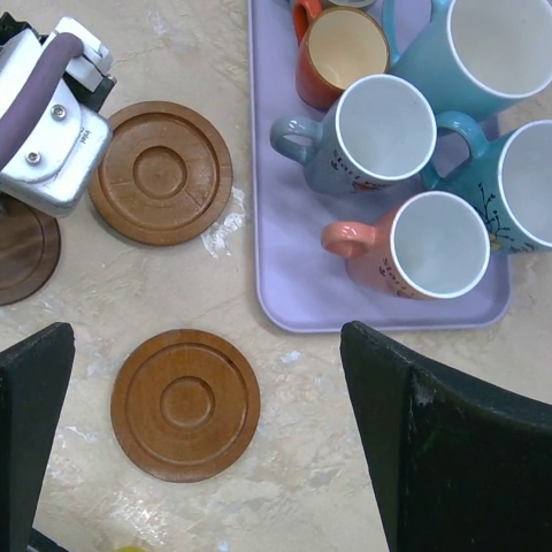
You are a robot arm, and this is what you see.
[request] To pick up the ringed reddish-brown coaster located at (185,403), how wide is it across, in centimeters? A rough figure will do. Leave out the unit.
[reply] 11
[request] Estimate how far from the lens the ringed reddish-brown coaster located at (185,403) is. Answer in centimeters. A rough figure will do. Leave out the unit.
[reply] 33
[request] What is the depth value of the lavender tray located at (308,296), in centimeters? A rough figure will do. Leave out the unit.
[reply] 36
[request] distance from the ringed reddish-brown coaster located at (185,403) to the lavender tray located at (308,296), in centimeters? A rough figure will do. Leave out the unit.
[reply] 13
